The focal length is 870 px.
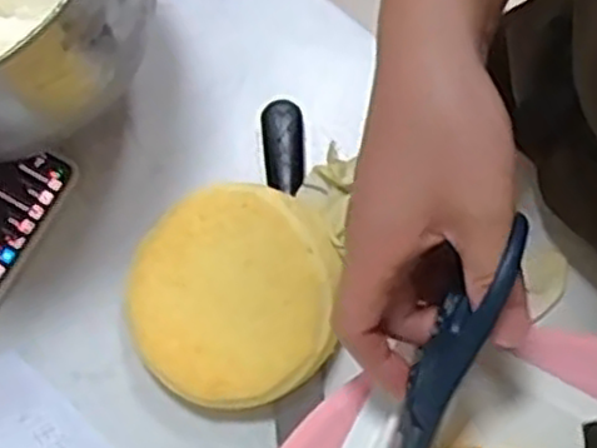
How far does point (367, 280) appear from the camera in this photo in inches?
14.66

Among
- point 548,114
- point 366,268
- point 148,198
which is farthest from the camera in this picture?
point 148,198

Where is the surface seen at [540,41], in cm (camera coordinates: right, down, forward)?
(15.3, -11.6, 54.3)

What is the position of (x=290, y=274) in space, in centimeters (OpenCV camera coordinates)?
(-0.5, 3.1, 54.5)

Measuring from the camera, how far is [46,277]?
0.61m

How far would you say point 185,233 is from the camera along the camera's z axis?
1.874 feet

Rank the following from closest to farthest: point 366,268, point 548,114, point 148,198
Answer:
point 366,268 < point 548,114 < point 148,198

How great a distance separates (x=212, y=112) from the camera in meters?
0.64

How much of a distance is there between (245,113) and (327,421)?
276 millimetres

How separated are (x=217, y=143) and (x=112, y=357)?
16.9cm

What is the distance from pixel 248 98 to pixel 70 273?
0.584 ft

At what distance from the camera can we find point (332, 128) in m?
0.62

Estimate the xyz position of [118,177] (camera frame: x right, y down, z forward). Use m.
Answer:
(-0.131, -0.035, 0.633)

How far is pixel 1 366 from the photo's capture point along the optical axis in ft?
1.97

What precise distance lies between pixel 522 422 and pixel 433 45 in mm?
180

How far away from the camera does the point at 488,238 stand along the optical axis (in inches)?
13.78

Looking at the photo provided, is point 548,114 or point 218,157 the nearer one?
point 548,114

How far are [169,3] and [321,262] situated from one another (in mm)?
249

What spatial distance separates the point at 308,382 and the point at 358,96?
0.20m

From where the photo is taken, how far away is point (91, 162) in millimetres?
631

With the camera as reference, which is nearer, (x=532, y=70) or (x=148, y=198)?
(x=532, y=70)

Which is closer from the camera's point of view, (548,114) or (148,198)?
(548,114)

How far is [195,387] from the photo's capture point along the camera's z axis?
0.56 m
